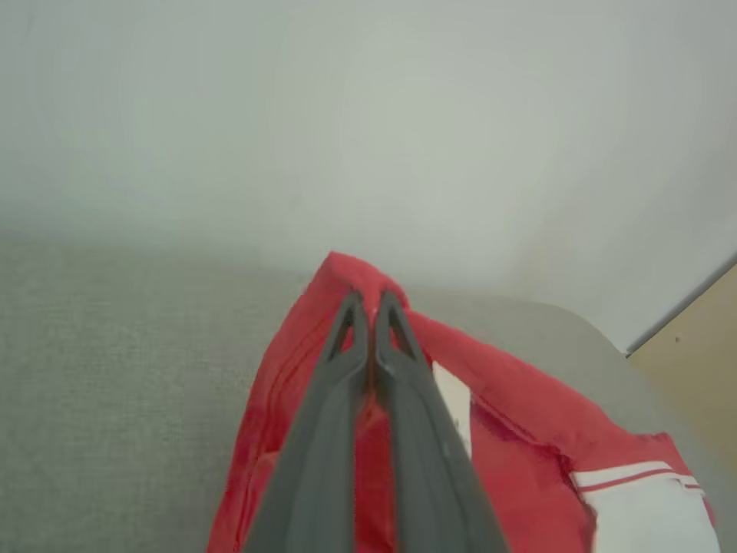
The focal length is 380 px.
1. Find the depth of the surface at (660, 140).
The depth at the surface at (660, 140) is 62.3 centimeters.
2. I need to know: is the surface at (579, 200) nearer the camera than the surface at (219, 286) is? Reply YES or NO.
NO.
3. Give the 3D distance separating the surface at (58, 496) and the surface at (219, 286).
Between the surface at (58, 496) and the surface at (219, 286), the distance is 18.5 centimeters.
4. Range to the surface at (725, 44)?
Measured from the camera, the surface at (725, 44) is 54.7 centimeters away.
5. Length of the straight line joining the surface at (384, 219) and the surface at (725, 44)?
From the surface at (384, 219) to the surface at (725, 44) it is 57.1 centimeters.
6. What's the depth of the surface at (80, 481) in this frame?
The surface at (80, 481) lies at roughly 15.4 centimeters from the camera.
